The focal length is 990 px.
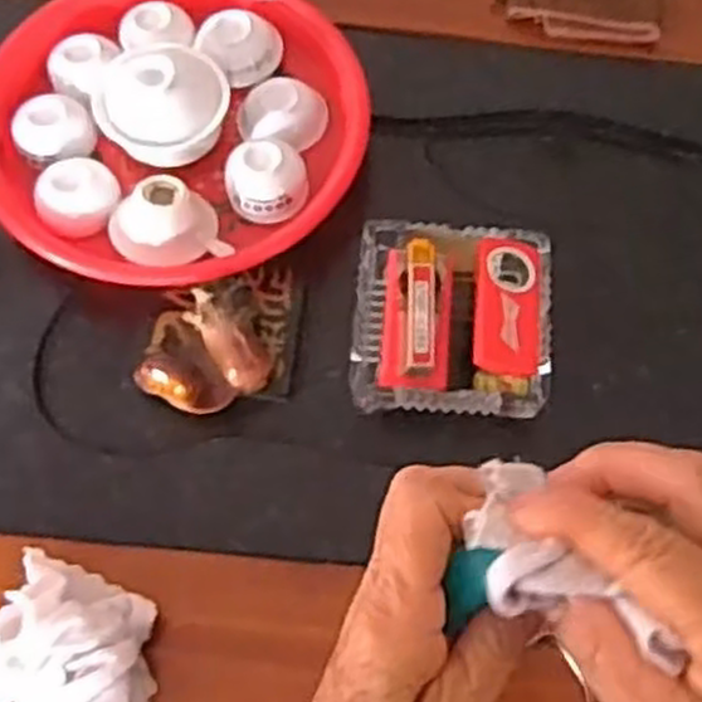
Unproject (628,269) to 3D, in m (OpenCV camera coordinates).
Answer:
(0.191, -0.056, 0.657)

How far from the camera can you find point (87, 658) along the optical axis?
51.9 cm

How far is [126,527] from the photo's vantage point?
0.592m

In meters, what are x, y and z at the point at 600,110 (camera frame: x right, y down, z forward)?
(0.186, -0.179, 0.712)

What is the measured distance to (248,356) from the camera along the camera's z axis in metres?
0.605

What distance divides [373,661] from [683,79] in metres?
0.560

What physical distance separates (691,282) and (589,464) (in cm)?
38.9

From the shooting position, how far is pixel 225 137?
26.89 inches

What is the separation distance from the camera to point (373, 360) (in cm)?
61.0

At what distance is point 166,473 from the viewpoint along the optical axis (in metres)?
0.607

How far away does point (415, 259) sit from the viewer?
1.965 feet

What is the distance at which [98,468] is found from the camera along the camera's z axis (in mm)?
607

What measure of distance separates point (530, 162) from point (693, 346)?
0.578 ft

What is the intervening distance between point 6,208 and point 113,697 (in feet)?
1.042

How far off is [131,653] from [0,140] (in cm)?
35.2

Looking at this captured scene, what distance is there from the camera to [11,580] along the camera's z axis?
57.7 centimetres

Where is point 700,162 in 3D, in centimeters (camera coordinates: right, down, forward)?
(25.4, -13.6, 68.8)

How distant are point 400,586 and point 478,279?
1.103 ft
